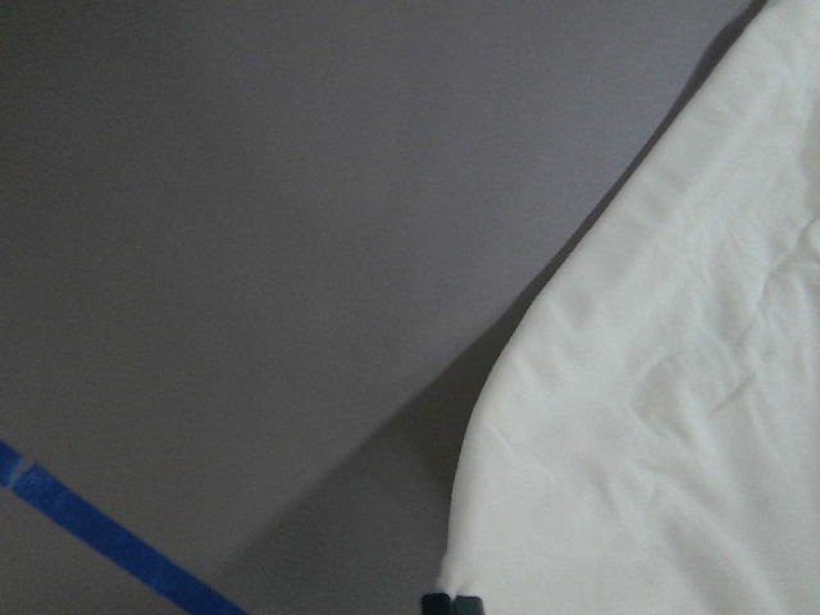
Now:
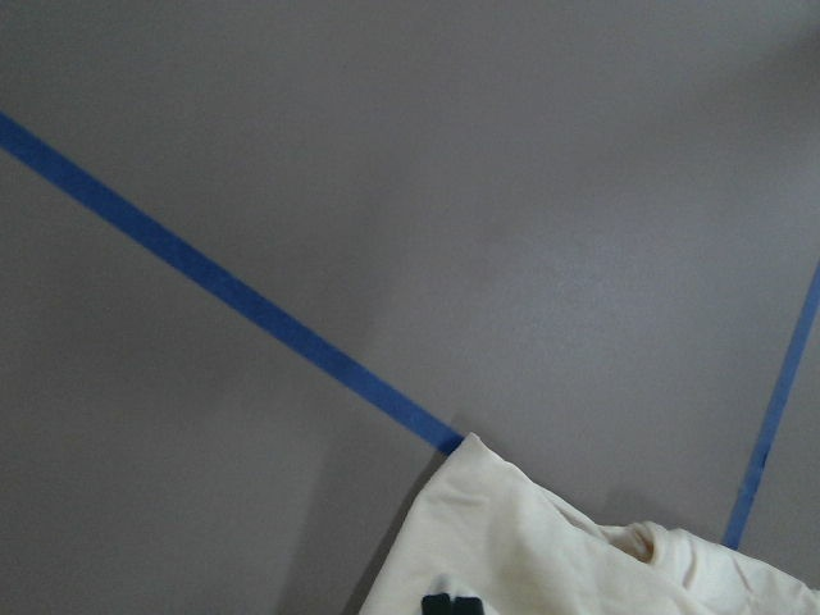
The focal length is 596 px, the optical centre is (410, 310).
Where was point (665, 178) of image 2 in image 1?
out of view
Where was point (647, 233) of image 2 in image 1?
out of view
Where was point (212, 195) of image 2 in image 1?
out of view
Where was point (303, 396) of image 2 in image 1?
out of view
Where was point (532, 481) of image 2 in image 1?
out of view
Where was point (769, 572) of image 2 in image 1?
out of view
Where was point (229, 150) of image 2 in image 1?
out of view
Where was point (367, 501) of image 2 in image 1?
out of view
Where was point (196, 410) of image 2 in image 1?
out of view
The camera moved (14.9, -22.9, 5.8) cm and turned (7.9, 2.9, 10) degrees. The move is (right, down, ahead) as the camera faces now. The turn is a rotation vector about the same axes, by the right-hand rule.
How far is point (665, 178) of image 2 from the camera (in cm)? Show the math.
Same point in image 1: out of view, so can't triangulate
Estimated depth: about 30.3 cm
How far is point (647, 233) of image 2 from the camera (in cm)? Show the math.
Same point in image 1: out of view, so can't triangulate
Estimated depth: about 29.3 cm
